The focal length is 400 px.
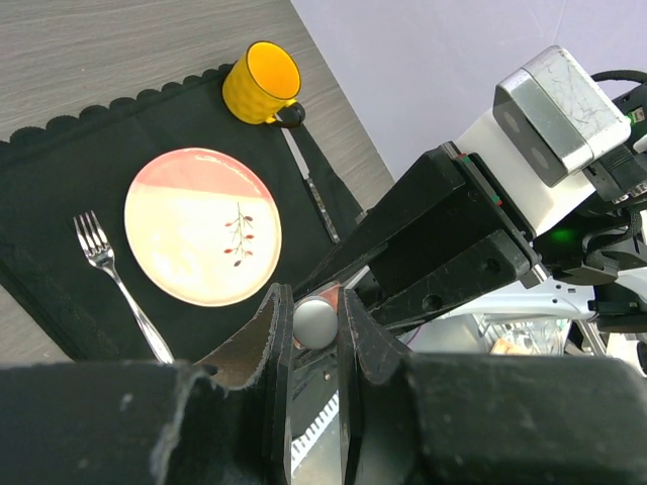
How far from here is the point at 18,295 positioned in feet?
1.249

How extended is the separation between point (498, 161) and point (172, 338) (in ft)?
1.327

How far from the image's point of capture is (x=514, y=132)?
0.160 metres

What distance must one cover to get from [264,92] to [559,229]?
1.316 ft

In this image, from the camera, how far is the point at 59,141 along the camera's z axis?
1.419ft

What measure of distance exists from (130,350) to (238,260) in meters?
0.167

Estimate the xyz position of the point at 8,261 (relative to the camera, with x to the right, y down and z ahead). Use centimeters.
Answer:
(-30.6, 1.6, 37.9)

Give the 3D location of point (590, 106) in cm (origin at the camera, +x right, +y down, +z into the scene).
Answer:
(8.9, -4.6, 13.1)

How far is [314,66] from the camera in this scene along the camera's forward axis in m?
0.734

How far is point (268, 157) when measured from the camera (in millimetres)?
608

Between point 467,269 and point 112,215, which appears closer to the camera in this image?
point 467,269

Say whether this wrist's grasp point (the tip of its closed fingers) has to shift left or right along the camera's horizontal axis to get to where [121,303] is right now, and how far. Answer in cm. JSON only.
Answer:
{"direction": "left", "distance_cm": 21.9}

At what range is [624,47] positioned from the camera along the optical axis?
0.536m

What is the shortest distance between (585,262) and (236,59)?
0.566m

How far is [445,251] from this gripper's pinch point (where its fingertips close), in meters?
0.083

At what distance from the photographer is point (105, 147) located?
1.513 ft

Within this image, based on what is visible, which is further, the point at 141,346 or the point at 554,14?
the point at 554,14

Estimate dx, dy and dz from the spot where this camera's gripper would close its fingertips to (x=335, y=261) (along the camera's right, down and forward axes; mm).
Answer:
(9, -10, 53)

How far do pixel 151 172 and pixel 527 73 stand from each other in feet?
1.458

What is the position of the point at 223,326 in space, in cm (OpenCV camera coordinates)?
(-12.6, 10.3, 49.8)

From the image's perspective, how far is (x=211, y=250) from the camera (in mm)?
508

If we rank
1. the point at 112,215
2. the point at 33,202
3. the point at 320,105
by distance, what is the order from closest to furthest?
the point at 33,202, the point at 112,215, the point at 320,105

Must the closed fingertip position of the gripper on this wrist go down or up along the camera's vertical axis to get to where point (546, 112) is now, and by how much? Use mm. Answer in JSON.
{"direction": "up", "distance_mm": 63}

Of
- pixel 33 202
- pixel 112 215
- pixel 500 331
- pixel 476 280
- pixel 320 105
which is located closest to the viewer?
pixel 476 280

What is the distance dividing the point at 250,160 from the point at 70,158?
0.230 metres

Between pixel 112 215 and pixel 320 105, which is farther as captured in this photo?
pixel 320 105

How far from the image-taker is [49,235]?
0.405 m
